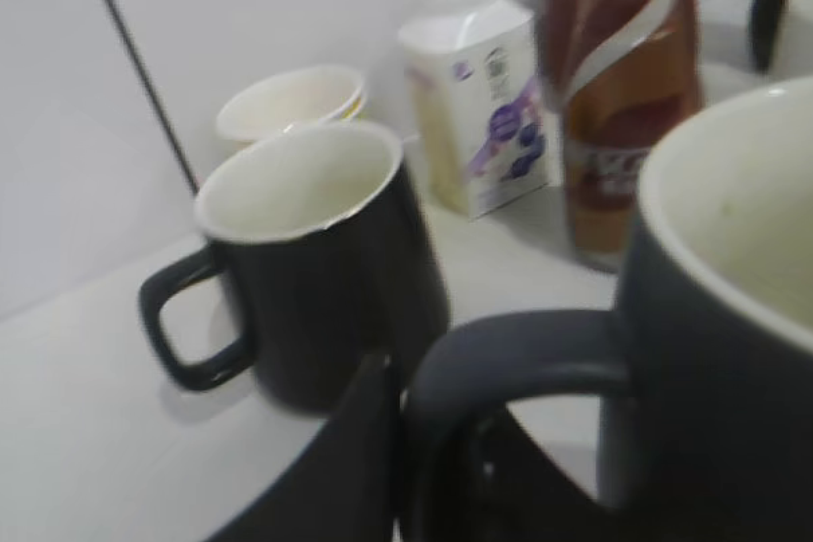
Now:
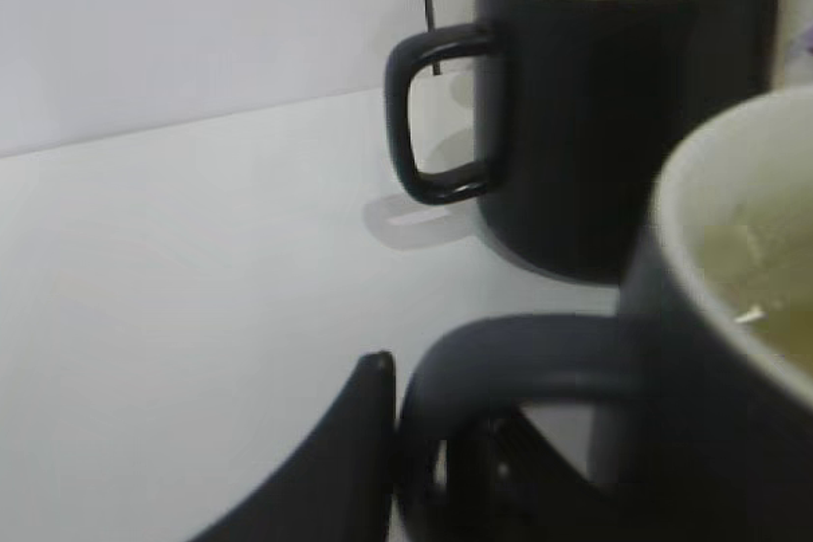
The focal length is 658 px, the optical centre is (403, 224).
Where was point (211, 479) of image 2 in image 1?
out of view
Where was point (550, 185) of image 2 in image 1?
[293, 357]
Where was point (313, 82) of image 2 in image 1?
[94, 261]
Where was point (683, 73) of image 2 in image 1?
[356, 268]
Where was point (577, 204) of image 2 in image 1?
[315, 366]
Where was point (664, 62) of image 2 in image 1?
[340, 266]
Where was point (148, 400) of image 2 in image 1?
out of view
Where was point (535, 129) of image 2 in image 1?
[269, 321]
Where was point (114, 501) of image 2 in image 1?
out of view
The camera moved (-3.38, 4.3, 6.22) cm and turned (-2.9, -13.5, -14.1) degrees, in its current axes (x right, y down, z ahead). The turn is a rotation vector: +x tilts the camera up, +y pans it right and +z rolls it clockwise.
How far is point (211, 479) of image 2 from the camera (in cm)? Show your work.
Same point in image 1: out of view, so can't triangulate
Depth ≈ 15.8 cm
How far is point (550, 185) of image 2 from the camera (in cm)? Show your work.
Same point in image 1: (293, 357)
Lens distortion: small
Corrected for the turn = (293, 357) rotated by (2.9, 13.5, 14.1) degrees = (424, 310)
Disparity in x = 424 - 550 = -126 px
Pixels from centre = 424 - 403 = 21 px
Depth = (focal length × move right - pixels from centre × move ahead) / disparity = (658 × (-3.38) - 21 × 6.22) / (-126) = (-2224.04 - 130.62) / (-126) = -2354.66 / (-126) = 18.7 cm
